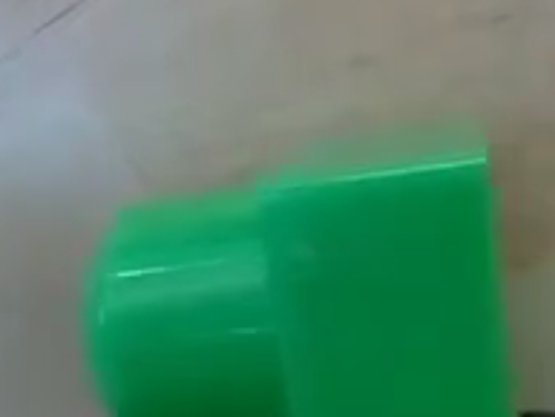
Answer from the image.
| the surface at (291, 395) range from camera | 3.0 in |
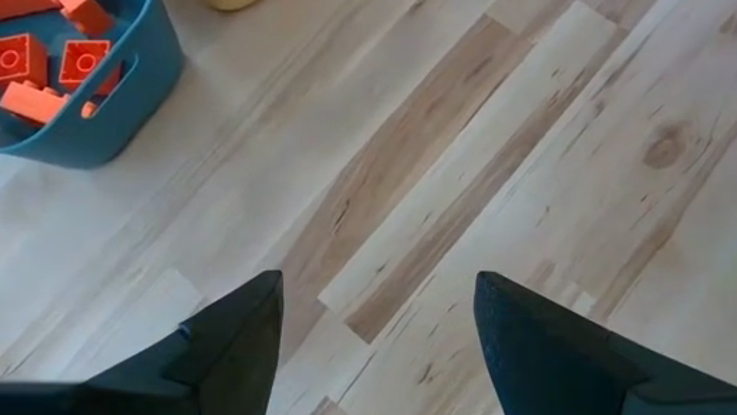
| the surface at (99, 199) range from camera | 12.3 in |
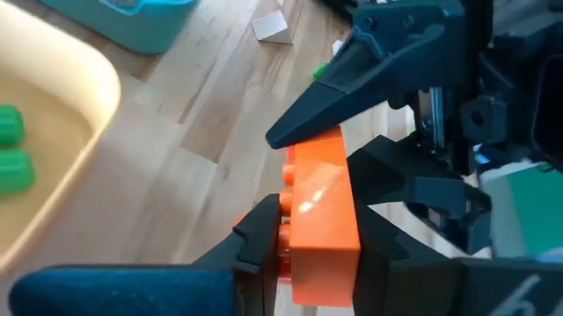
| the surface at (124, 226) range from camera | 8.2 in |
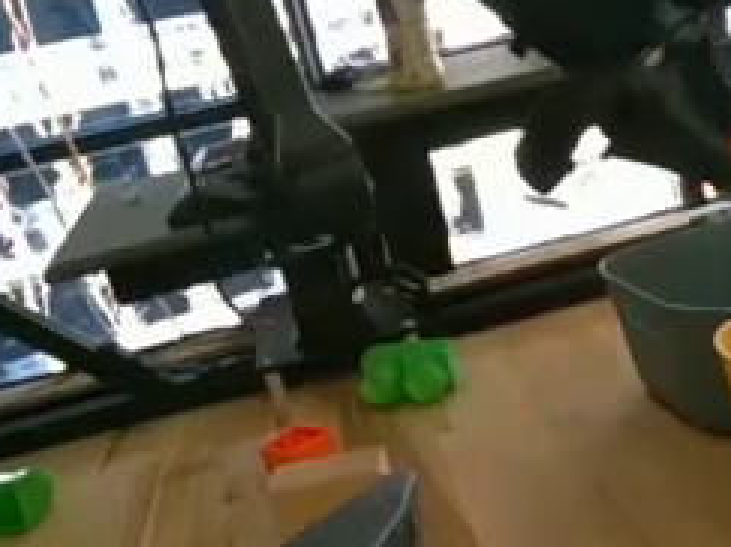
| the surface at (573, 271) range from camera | 31.8 in |
